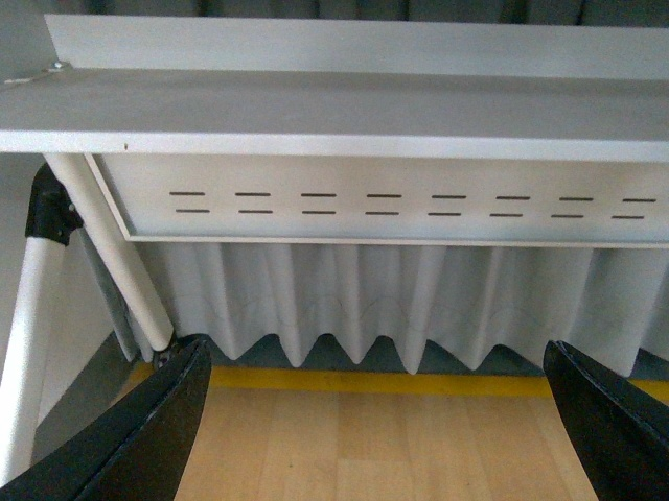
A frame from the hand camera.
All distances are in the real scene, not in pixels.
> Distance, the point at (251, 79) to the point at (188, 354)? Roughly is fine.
Around 19 in
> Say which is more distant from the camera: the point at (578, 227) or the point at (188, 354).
The point at (578, 227)
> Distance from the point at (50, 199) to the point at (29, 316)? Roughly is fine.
Around 6 in
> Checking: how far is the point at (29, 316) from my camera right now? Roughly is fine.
Around 18 in
